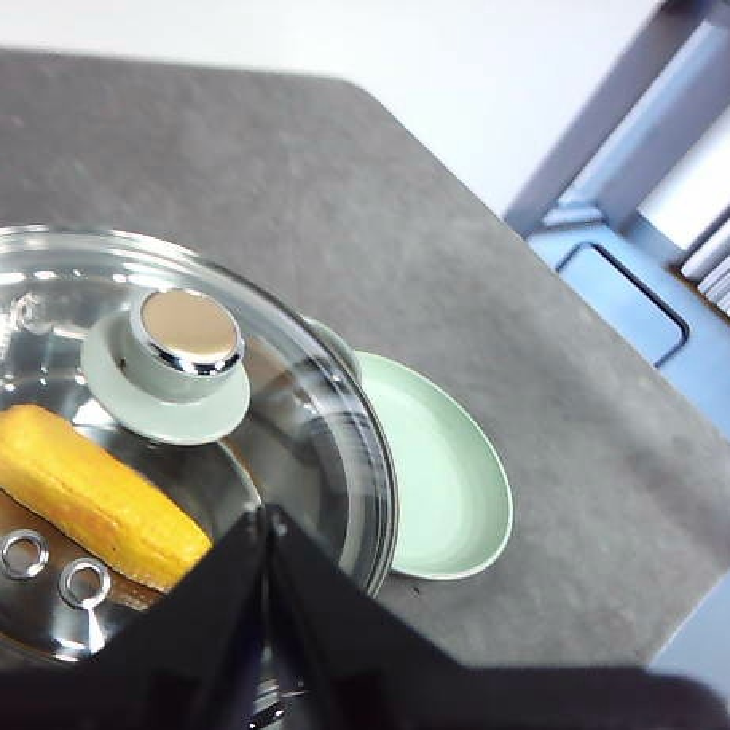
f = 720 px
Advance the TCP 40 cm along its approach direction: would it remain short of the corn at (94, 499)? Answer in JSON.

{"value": false}

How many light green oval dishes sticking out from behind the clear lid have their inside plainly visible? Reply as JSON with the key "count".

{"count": 1}

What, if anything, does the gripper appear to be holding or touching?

The clear pot lid

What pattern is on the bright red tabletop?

The tabletop is grey, not red

